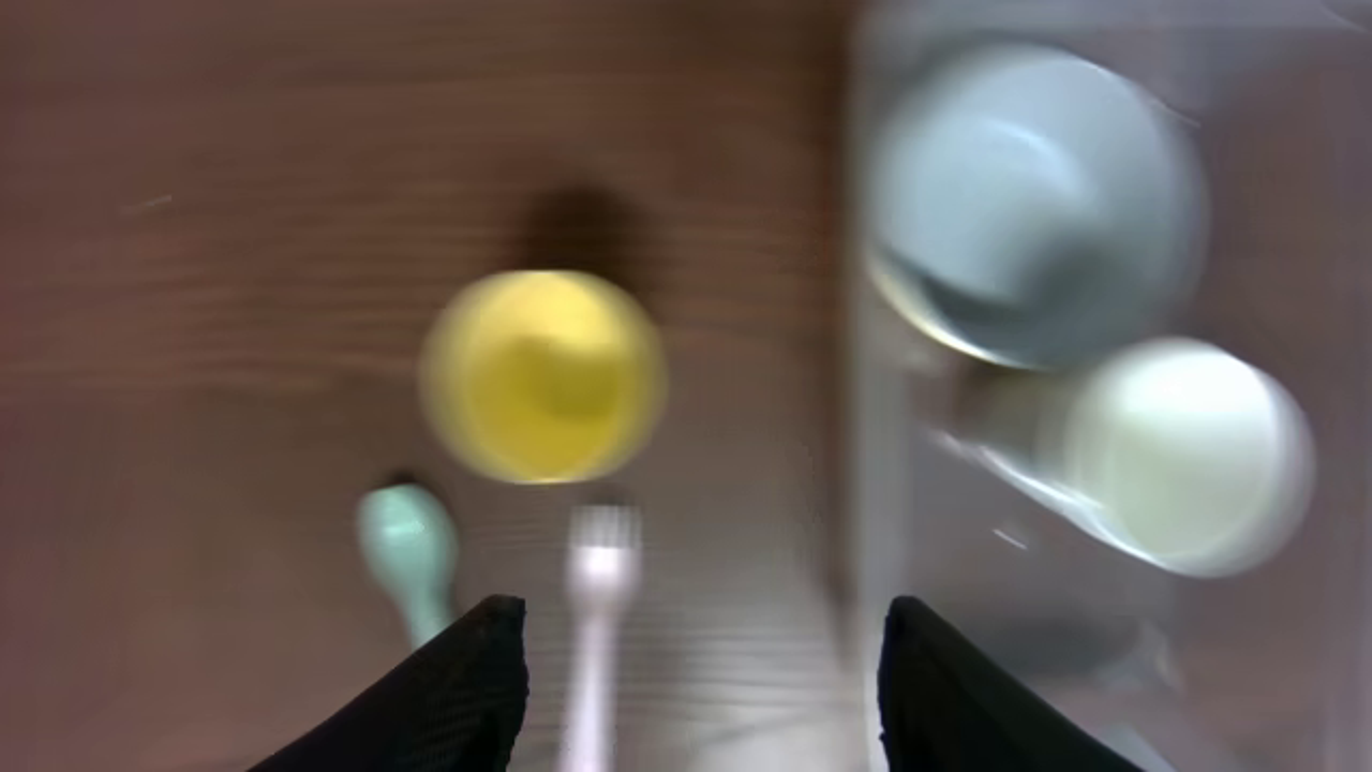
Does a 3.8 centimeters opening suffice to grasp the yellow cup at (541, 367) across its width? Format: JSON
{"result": false}
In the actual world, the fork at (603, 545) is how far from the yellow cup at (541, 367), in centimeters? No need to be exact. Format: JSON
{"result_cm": 11}
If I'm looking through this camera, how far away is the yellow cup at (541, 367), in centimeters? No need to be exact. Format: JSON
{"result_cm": 27}
